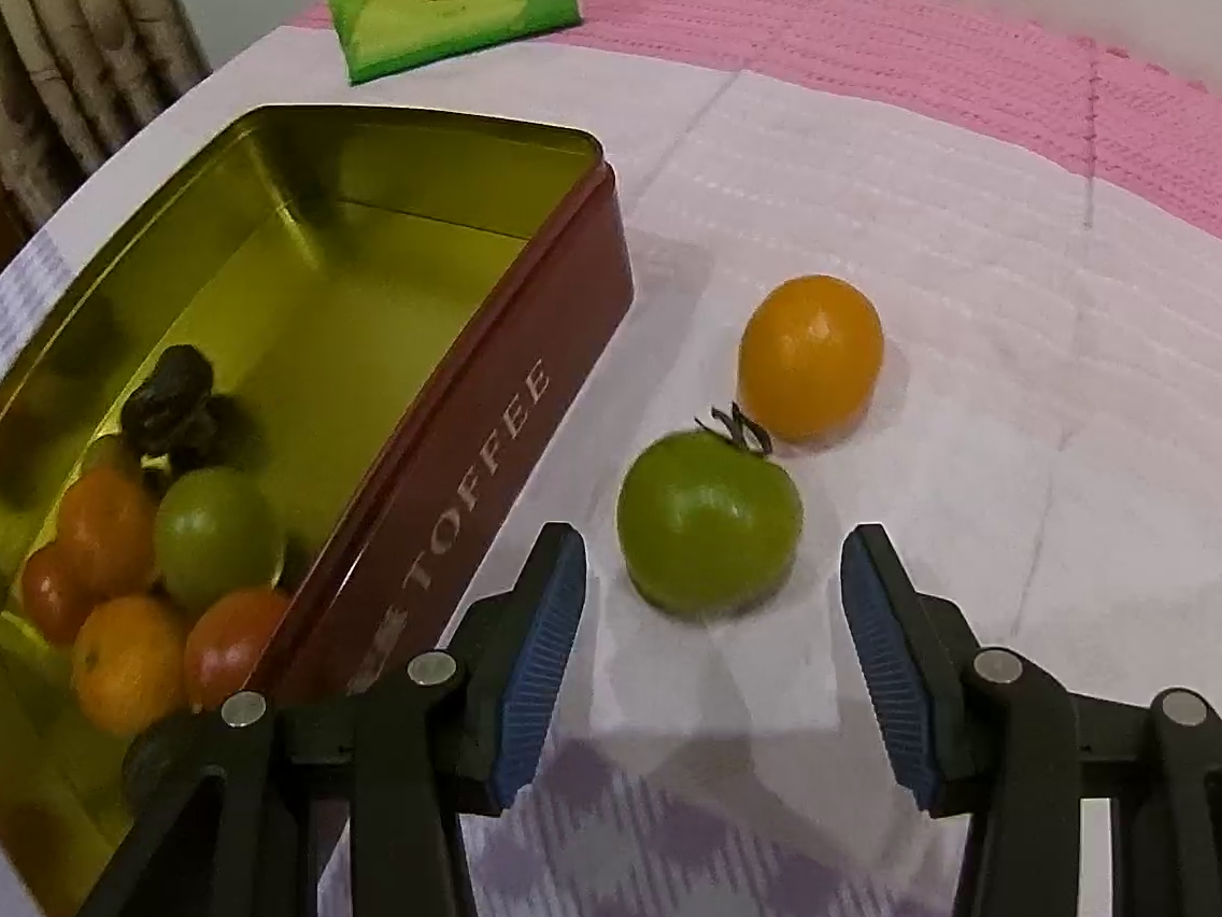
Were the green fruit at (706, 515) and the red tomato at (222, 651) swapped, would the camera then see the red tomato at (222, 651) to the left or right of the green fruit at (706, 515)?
right
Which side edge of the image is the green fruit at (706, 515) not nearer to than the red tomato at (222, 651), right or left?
left
